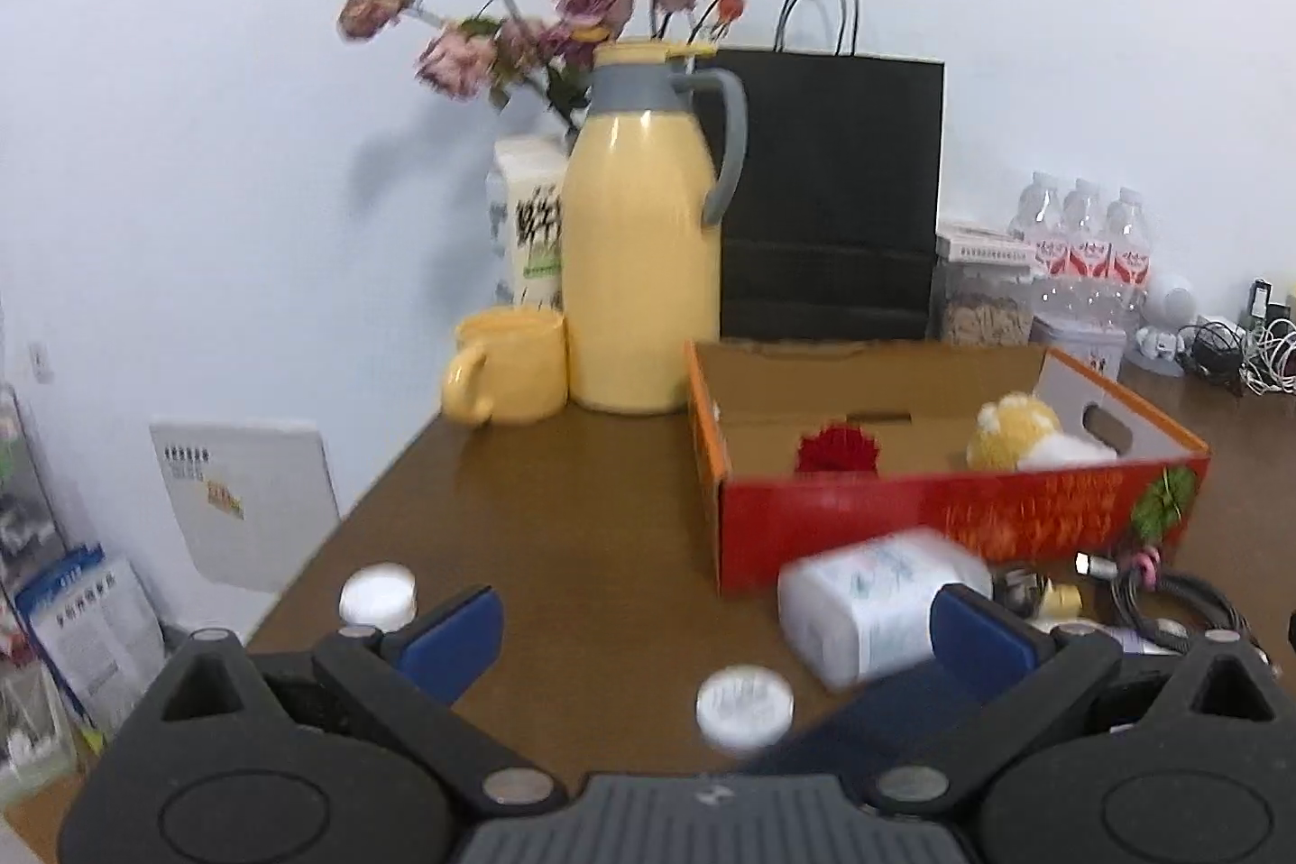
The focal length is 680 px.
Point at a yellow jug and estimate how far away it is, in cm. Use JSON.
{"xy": [643, 202], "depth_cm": 51.0}
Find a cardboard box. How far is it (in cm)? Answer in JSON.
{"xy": [758, 397], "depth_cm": 54.9}
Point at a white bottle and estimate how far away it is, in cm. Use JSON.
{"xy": [1129, 234], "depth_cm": 70.9}
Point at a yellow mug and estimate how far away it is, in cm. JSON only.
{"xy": [508, 369], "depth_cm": 53.5}
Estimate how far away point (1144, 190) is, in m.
0.714
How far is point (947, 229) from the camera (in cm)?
66.5
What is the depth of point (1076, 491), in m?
0.347
